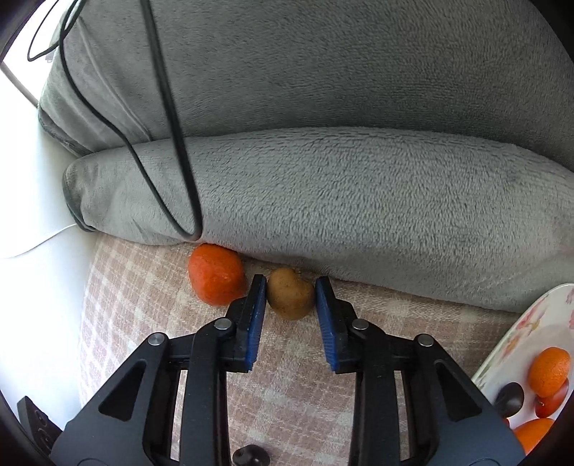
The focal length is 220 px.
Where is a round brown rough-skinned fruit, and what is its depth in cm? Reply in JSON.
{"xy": [290, 295], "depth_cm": 11.1}
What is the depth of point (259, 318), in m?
0.095
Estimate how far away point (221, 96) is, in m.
0.089
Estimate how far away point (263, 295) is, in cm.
11.1
